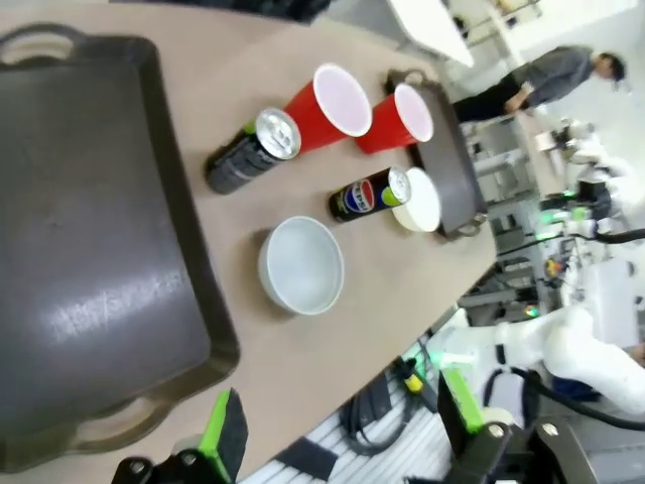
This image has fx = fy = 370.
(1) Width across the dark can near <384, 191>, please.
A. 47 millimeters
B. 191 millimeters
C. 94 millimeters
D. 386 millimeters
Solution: A.
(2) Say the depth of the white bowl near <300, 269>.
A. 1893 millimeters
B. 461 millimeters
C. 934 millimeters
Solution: B.
